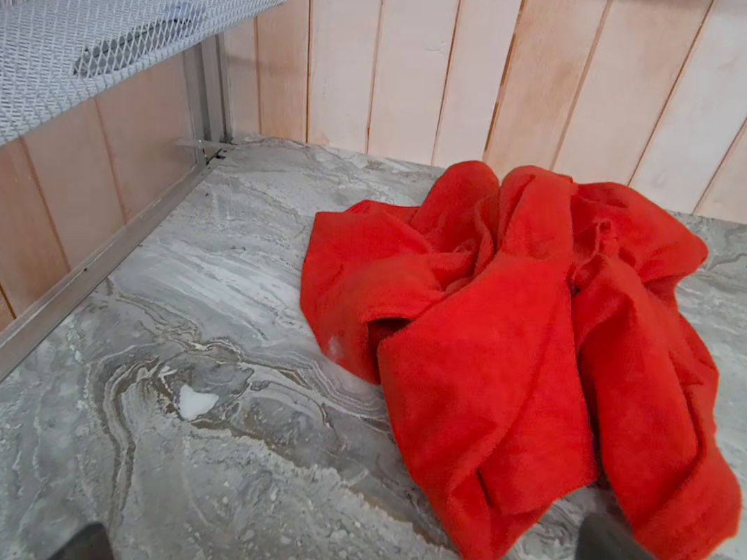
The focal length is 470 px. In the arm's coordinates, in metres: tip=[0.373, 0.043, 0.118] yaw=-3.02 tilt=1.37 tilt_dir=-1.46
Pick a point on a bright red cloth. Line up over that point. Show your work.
Bright red cloth: at (461, 295)
Where the gripper would land: below the picture
Error right in the picture: about 0.054 m
Error up in the picture: about 0.108 m
Picture right, in the arm's axes = (cos(yaw), sin(yaw)) = (cos(-3.02), sin(-3.02)) = (-0.993, -0.121)
Picture up, in the arm's axes = (-sin(yaw), cos(yaw)) = (0.121, -0.993)
Move = error right * picture right + error up * picture up = 0.054 * (-0.993, -0.121) + 0.108 * (0.121, -0.993) = (-0.041, -0.114) m
Target = tip + move = (0.373, 0.043) + (-0.041, -0.114) = (0.332, -0.071) m
Length of the move = sqrt((-0.041)^2 + (-0.114)^2) = 0.121 m
Lined up before moving (within 0.02 m)? 0.121 >= 0.02, so no
